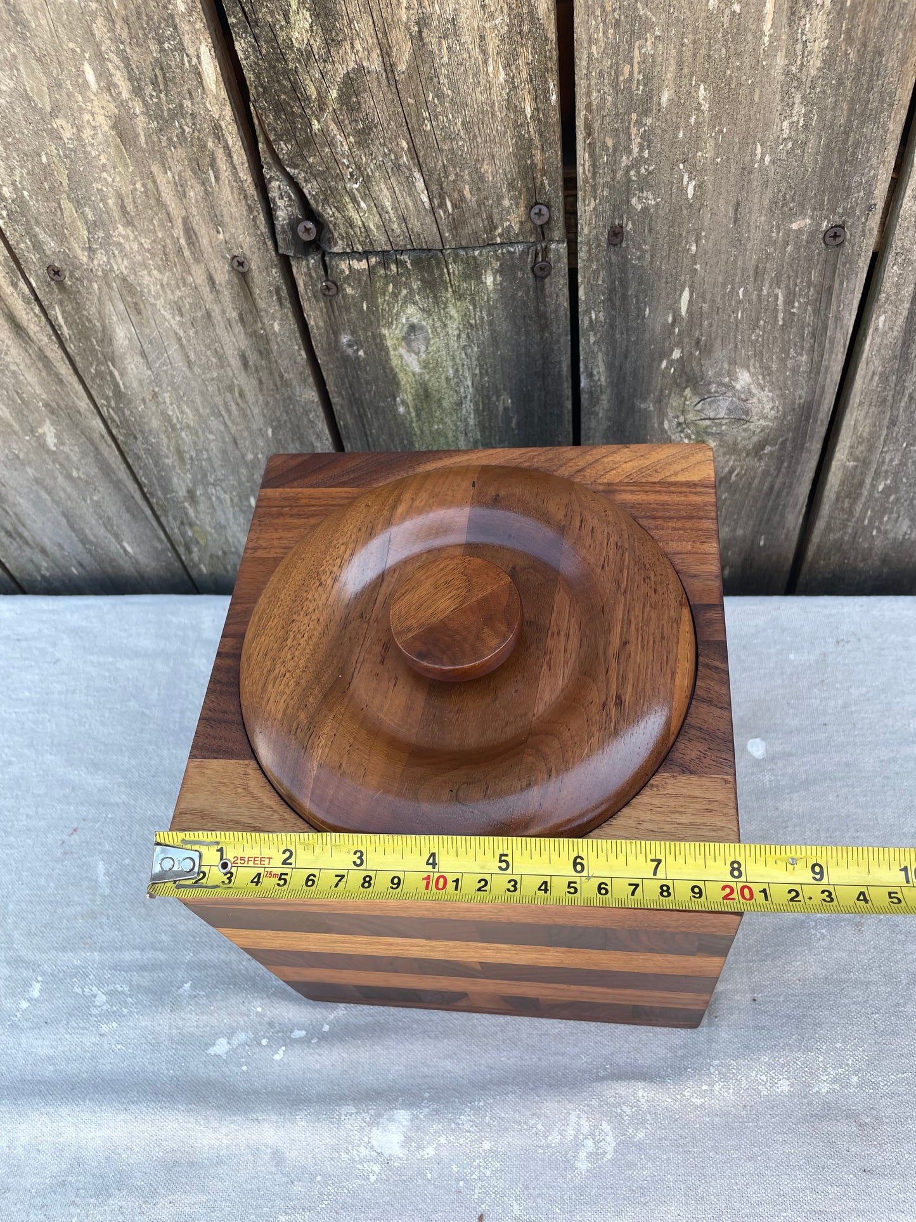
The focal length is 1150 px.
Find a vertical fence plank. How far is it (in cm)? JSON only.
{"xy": [442, 346], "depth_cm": 60.3}
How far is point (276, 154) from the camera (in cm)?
53.2
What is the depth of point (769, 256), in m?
0.549
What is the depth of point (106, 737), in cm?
69.2
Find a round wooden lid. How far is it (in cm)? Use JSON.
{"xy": [466, 660], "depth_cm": 44.0}
